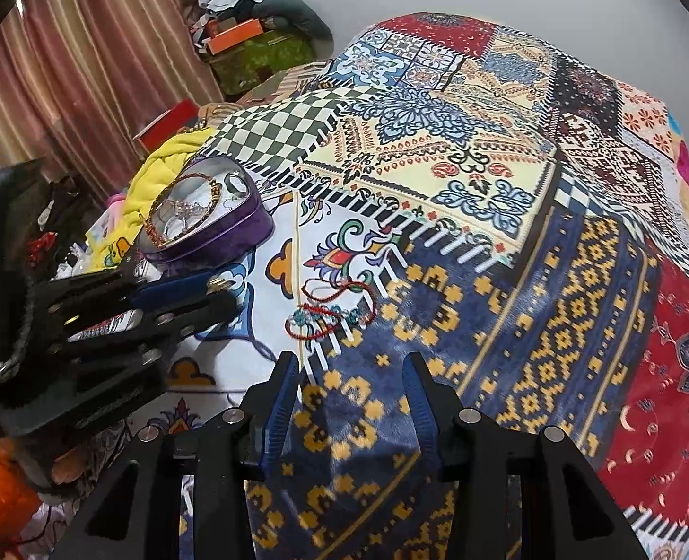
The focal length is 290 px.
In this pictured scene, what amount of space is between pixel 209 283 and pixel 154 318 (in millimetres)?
57

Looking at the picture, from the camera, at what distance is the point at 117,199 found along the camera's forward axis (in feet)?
1.83

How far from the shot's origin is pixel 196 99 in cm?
136.5

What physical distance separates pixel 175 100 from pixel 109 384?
6.239 feet

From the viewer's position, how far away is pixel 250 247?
0.19 m

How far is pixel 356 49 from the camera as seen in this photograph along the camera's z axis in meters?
0.42

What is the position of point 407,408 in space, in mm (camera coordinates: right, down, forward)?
(29, 58, 121)

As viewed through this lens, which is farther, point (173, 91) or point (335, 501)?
point (173, 91)

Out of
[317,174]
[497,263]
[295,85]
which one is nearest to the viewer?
[497,263]

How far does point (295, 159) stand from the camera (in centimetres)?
22.5

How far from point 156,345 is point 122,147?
5.802ft

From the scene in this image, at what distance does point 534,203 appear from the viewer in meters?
0.15

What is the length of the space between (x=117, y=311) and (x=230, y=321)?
0.07 meters

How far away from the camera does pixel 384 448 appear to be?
0.368 feet

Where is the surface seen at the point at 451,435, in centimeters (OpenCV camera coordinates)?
(3.0, 4.3, 6.9)

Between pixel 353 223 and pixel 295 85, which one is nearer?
pixel 353 223

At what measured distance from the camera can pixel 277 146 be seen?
0.24 m

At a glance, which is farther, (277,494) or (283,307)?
(283,307)

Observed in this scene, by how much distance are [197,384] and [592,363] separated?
0.21 m

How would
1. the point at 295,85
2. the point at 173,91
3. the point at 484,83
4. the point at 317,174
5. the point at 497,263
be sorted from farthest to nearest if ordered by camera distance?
the point at 173,91, the point at 295,85, the point at 484,83, the point at 317,174, the point at 497,263

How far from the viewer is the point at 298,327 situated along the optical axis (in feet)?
0.50

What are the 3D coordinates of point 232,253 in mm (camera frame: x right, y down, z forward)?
(-72, -17, 179)

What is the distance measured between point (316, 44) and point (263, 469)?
1901mm
